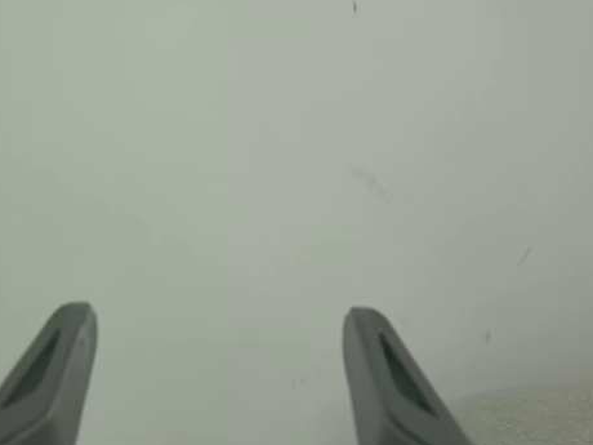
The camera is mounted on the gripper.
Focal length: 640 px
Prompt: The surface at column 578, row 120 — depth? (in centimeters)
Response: 60.1

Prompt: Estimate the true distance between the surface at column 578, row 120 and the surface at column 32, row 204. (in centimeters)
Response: 51.4

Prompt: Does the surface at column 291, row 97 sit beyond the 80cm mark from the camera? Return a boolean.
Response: false

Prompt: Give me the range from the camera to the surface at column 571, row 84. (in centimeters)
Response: 58.9

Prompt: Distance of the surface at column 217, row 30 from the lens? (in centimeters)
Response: 54.6

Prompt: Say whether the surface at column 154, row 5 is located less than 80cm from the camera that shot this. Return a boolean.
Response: true

